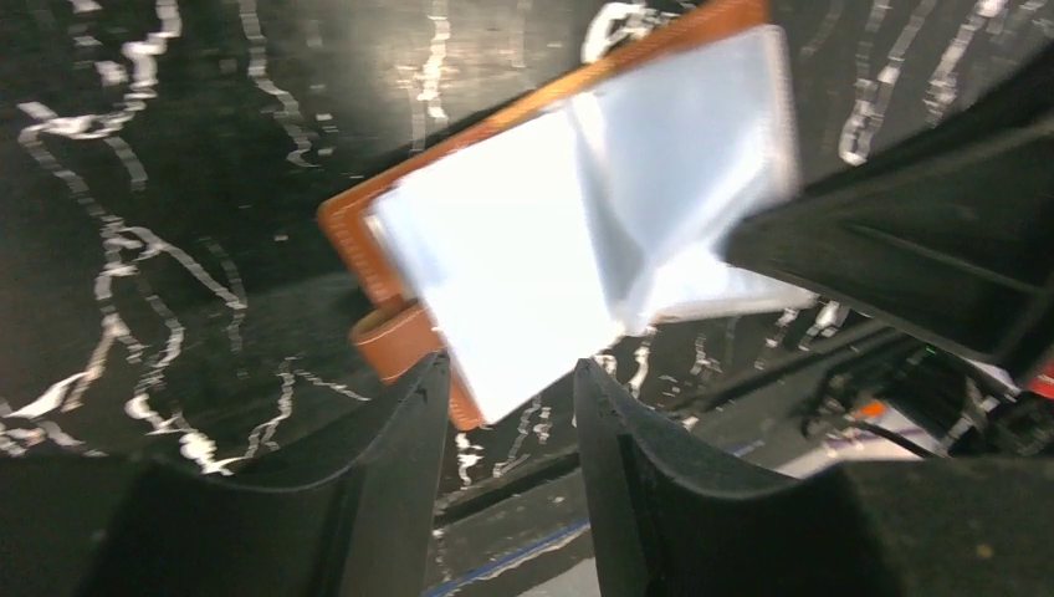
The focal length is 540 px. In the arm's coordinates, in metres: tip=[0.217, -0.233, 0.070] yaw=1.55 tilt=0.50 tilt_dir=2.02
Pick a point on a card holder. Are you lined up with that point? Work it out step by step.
Card holder: at (393, 336)
Going straight down, the gripper lands at: (466, 305)
Gap right in the image ≈ -0.023 m
Gap up in the image ≈ -0.008 m
Image right, in the arm's axes = (cos(yaw), sin(yaw)) = (cos(1.55), sin(1.55)) = (0.021, 1.000)
Image up, in the arm's axes = (-sin(yaw), cos(yaw)) = (-1.000, 0.021)
Move = gap right × image right + gap up × image up = -0.023 × (0.021, 1.000) + (-0.008) × (-1.000, 0.021) = (0.008, -0.023) m
Target = tip + move = (0.217, -0.233) + (0.008, -0.023) = (0.225, -0.256) m
Length of the move = √(0.008² + (-0.023)²) = 0.024 m
Lined up (within 0.02 m)? 0.024 ≥ 0.02, so no
